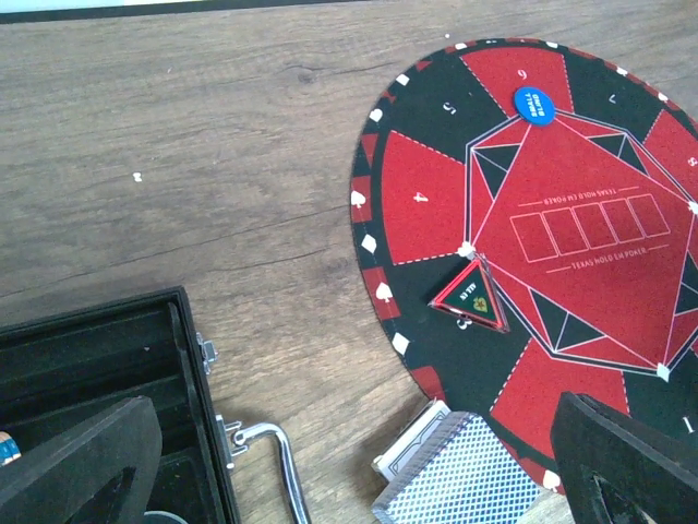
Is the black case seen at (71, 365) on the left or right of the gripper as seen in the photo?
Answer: left
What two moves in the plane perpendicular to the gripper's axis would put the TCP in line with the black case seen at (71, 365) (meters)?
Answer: left by 0.175 metres / down by 0.094 metres
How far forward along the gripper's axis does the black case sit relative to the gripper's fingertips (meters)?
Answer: 0.139 metres
